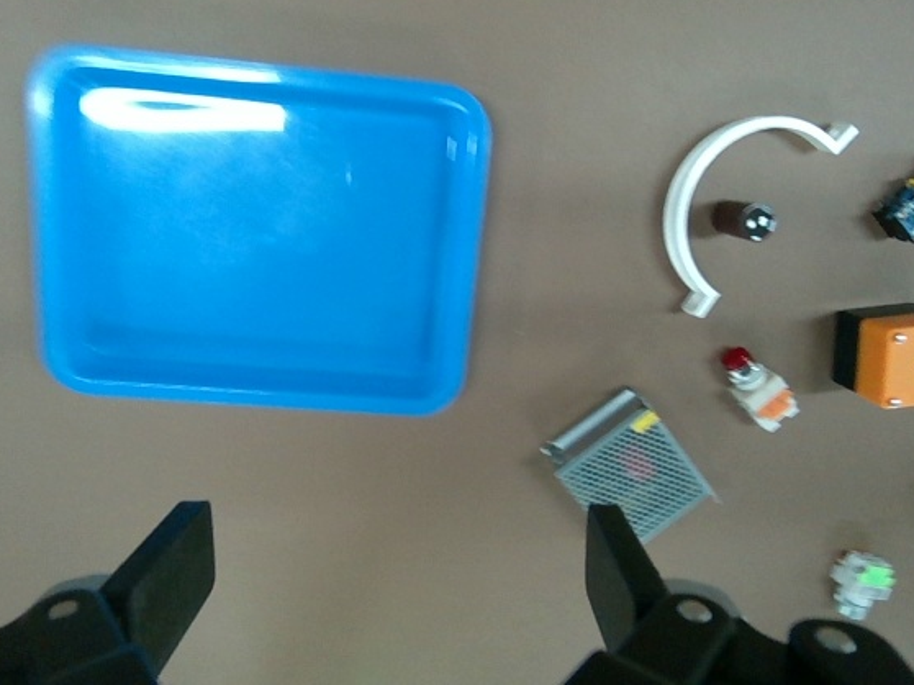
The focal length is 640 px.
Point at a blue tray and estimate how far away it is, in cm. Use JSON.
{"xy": [257, 233], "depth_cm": 51.3}
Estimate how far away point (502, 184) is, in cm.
52.2
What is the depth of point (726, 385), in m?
0.583
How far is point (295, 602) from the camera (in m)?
0.597
